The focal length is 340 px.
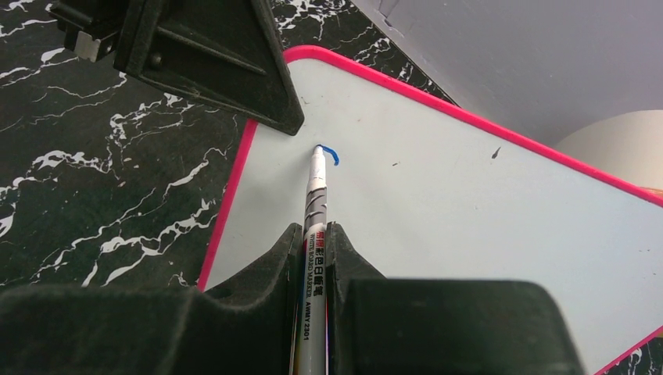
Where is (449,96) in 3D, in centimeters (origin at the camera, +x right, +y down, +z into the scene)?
(21.4, -17.3, 61.7)

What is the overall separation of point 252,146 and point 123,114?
0.881 feet

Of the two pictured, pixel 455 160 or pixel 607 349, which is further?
pixel 607 349

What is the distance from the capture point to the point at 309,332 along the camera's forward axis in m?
0.106

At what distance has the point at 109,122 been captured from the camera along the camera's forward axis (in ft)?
1.201

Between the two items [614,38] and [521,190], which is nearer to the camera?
[521,190]

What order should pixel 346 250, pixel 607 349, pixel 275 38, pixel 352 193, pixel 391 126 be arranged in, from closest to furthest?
1. pixel 346 250
2. pixel 275 38
3. pixel 391 126
4. pixel 352 193
5. pixel 607 349

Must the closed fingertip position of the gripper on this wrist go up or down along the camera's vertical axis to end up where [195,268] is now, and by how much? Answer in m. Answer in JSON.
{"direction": "down", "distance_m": 0.063}

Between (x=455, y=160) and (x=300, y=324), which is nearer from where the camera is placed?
(x=300, y=324)

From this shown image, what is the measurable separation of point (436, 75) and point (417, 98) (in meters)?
0.464

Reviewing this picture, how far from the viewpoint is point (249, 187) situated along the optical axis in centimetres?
20.7

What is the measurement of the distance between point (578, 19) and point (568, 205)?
1.131 feet

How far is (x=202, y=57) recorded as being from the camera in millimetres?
147

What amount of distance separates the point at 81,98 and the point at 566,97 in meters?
0.642

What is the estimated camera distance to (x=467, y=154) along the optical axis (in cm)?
20.8

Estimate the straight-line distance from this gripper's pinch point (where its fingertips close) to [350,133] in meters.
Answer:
0.070

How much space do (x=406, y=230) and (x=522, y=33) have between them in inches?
16.51

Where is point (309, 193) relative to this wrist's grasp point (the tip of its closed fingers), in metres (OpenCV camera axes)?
(-0.002, -0.017, 0.009)

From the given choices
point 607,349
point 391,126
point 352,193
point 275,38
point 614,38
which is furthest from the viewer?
point 614,38

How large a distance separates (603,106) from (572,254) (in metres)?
0.350

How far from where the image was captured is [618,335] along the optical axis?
324 millimetres

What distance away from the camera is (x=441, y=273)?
0.260m

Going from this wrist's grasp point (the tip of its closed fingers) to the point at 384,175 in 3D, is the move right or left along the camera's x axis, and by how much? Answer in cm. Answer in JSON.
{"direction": "right", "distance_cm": 4.0}

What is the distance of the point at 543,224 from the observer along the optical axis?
24.4 cm

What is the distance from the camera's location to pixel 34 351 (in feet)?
0.103

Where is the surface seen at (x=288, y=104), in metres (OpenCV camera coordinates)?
(-0.022, -0.044, 0.171)

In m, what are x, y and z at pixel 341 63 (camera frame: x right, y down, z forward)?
(0.005, -0.064, 0.170)
